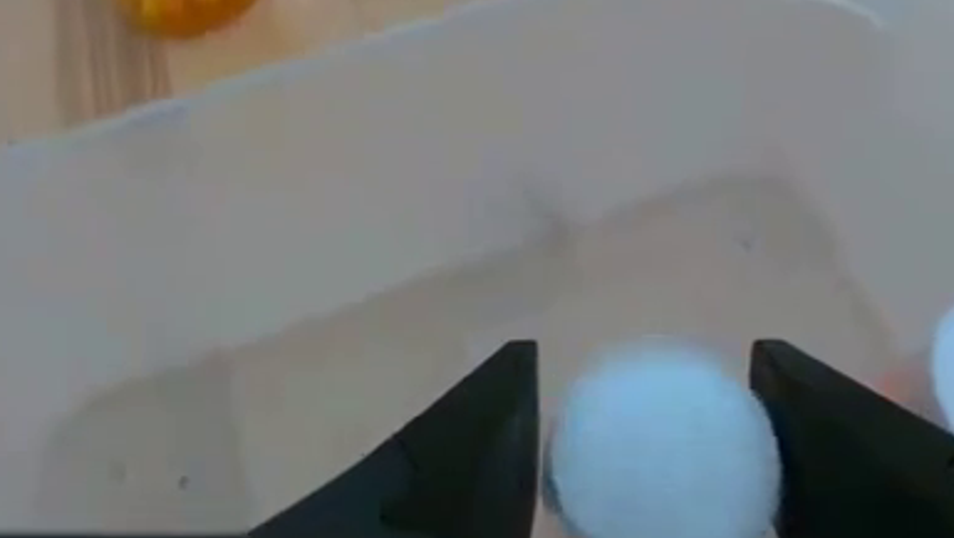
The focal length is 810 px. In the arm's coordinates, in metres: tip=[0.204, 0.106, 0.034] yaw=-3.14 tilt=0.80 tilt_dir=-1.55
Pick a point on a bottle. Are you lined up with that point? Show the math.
Bottle: pixel (662, 457)
Spot straight below the gripper: (643, 370)
Error right in the picture ≈ 0.001 m
Error up in the picture ≈ -0.014 m
Picture right, in the arm's axes = (cos(yaw), sin(yaw)) = (cos(-3.14), sin(-3.14)) = (-1.000, -0.002)
Picture up, in the arm's axes = (-sin(yaw), cos(yaw)) = (0.002, -1.000)
Move = error right · picture right + error up · picture up = 0.001 · (-1.000, -0.002) + (-0.014) · (0.002, -1.000) = (-0.001, 0.014) m
Target = tip + move = (0.204, 0.106) + (-0.001, 0.014) = (0.203, 0.120) m
Distance to move = √((-0.001)² + 0.014²) = 0.014 m
Lined up (within 0.02 m)? 0.014 < 0.02, so yes
